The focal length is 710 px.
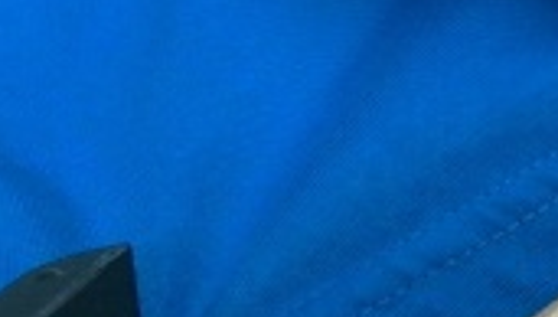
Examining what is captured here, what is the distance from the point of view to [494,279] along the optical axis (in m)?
0.097

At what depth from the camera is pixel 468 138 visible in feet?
0.328

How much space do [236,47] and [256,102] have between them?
0.41 inches

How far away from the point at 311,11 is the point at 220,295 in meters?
0.055

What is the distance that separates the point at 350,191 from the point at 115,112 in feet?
0.122

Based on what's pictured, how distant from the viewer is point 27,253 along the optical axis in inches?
4.02

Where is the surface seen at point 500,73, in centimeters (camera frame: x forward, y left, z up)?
(10.2, -3.3, 1.3)

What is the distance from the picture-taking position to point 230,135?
4.44 inches

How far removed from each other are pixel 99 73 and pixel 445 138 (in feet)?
0.178

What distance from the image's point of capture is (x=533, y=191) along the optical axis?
0.101 m

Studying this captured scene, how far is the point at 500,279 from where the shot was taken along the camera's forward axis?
9.7cm

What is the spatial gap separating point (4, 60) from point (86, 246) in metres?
0.037

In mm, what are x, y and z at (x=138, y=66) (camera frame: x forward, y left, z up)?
(117, 21, 14)

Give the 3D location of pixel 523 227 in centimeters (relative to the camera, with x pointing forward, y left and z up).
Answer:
(9.9, -3.6, -1.0)

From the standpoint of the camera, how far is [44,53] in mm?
122

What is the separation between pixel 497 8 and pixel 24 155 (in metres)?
0.077

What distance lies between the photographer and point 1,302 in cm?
7.3

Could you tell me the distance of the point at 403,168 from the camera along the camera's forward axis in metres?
0.105

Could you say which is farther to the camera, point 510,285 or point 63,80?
point 63,80
